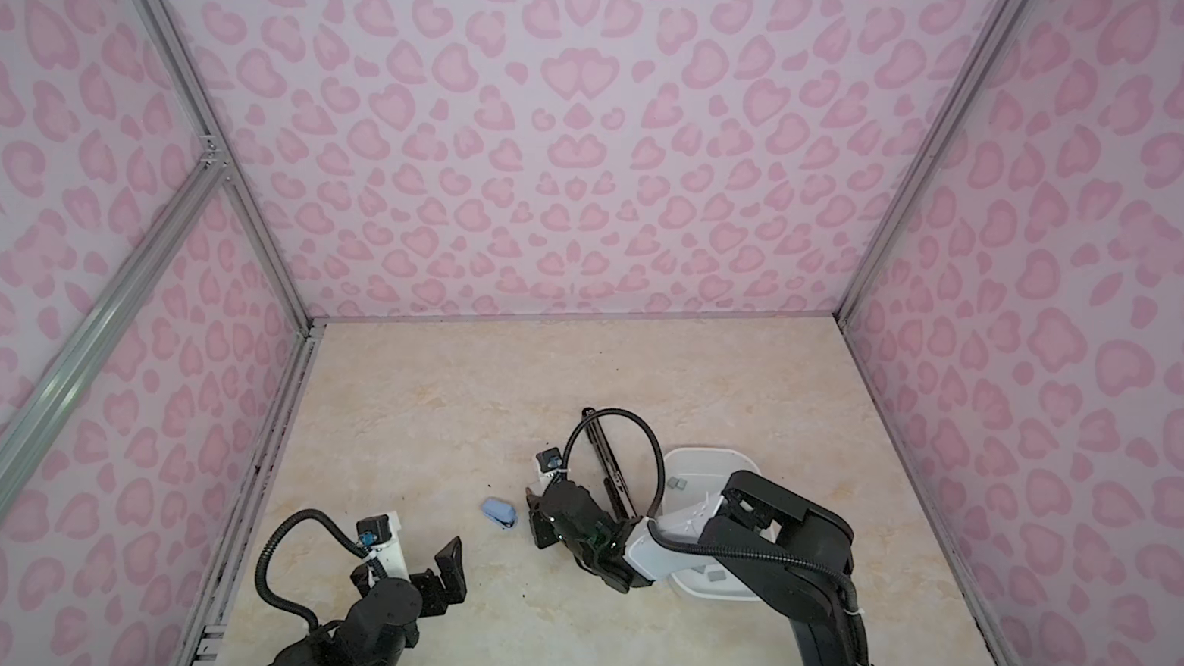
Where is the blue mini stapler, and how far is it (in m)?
(504, 514), 0.915 m
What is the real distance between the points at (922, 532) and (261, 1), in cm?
129.5
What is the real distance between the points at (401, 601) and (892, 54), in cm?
102.4
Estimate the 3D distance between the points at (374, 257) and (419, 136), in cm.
28.0
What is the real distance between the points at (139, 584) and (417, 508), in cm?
39.4
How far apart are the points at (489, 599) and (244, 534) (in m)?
0.433
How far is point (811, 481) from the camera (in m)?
0.981
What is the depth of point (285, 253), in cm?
113.8
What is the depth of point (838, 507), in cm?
95.4
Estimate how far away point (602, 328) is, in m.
1.216
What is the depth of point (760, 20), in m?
0.834
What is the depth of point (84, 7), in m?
0.700
